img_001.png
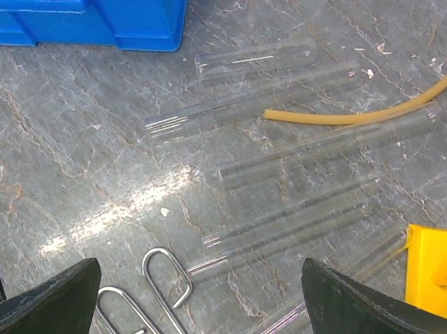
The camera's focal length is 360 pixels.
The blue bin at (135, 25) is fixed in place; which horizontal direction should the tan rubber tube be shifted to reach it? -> left
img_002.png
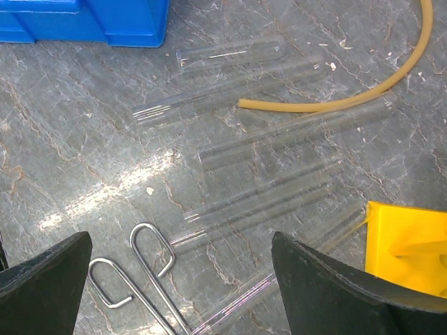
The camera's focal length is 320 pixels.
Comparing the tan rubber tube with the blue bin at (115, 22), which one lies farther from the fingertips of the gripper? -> the blue bin
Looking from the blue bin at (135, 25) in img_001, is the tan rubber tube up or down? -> down
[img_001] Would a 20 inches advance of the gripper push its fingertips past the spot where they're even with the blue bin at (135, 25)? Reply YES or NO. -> YES
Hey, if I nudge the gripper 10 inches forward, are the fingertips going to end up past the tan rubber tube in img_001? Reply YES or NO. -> YES
